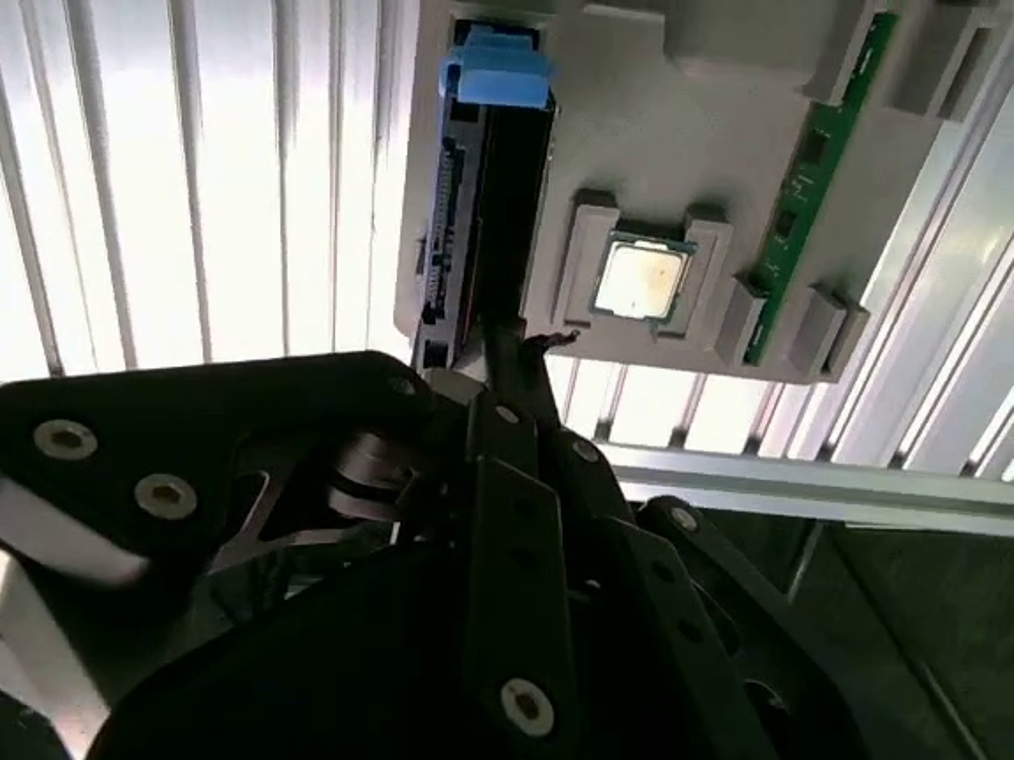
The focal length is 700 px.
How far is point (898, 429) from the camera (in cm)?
35.1
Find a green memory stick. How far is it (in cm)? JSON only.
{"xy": [820, 159], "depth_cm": 25.9}
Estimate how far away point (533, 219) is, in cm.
14.8
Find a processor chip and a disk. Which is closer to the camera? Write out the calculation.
Processor chip: pixel (644, 281), depth ≈ 29.4 cm
Disk: pixel (454, 230), depth ≈ 14.9 cm
Depths: 14.9 < 29.4
Closer to the camera: disk
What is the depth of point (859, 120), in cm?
26.8
